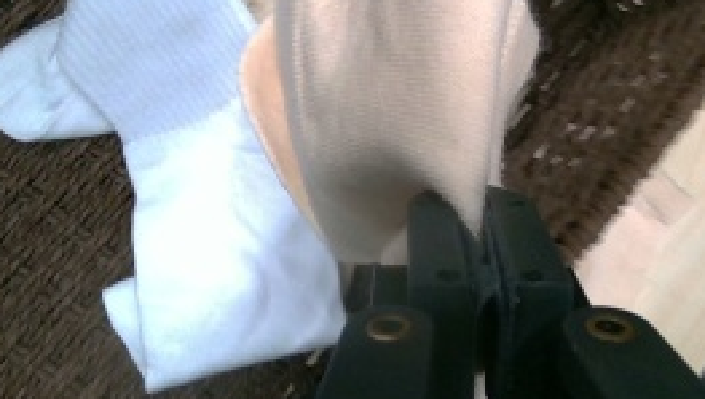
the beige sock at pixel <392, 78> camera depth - 12 cm
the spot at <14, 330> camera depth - 24 cm
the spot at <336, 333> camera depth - 24 cm
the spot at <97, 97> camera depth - 23 cm
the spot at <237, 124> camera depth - 24 cm
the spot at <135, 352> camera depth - 24 cm
